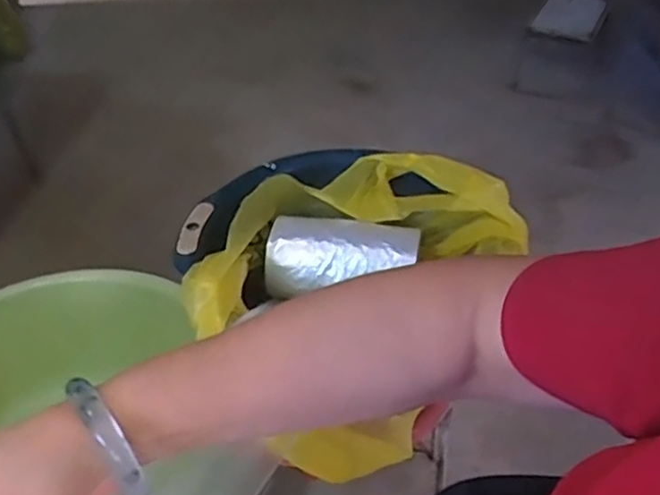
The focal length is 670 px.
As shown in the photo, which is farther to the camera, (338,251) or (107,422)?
(338,251)

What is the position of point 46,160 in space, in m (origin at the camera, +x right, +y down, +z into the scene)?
(-0.698, -0.213, 1.652)

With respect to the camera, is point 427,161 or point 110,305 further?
point 110,305

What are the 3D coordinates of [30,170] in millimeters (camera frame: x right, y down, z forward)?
(-735, -189, 1651)

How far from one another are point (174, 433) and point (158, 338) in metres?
0.83

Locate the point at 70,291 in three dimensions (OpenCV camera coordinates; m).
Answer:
(-0.425, 0.072, 1.098)

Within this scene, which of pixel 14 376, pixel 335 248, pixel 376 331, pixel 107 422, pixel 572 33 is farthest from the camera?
pixel 572 33

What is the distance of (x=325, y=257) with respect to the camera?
0.70m

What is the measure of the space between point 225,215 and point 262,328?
0.41m

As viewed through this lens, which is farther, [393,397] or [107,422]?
[393,397]

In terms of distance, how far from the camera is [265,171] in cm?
76.8

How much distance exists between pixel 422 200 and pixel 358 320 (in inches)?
15.22

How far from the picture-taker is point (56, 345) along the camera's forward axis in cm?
109.0

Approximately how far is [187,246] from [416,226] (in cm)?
24.4

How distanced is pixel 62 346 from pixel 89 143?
0.71 metres

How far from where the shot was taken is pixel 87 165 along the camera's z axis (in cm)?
166.1

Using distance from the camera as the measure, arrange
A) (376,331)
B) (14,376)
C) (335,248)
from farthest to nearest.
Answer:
(14,376) → (335,248) → (376,331)

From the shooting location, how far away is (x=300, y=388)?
347 mm

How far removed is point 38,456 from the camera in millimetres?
301

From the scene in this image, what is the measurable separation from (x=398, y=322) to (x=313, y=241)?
1.220 feet

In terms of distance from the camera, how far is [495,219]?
66.7cm

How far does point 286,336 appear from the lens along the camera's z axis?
343 millimetres

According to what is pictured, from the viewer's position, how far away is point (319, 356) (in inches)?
13.50
